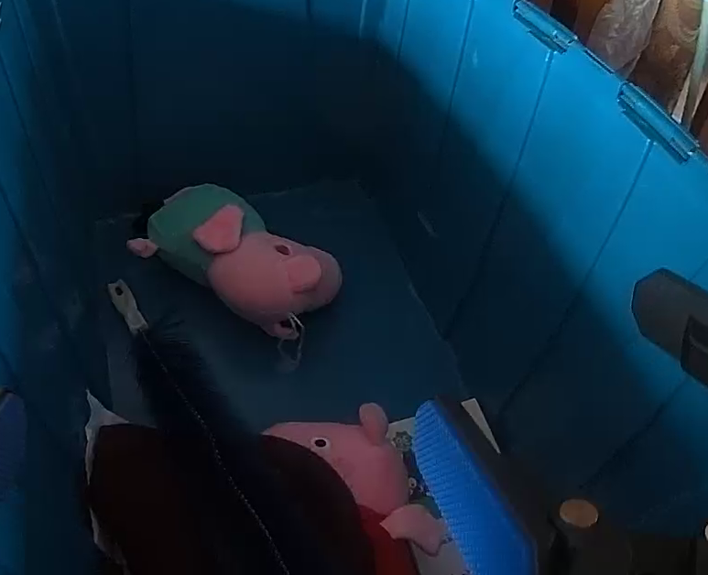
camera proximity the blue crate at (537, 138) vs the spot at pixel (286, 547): the spot at pixel (286, 547)
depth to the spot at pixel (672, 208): 283 mm
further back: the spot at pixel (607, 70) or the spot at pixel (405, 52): the spot at pixel (405, 52)
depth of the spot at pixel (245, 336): 489 mm
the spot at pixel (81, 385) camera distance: 341 mm
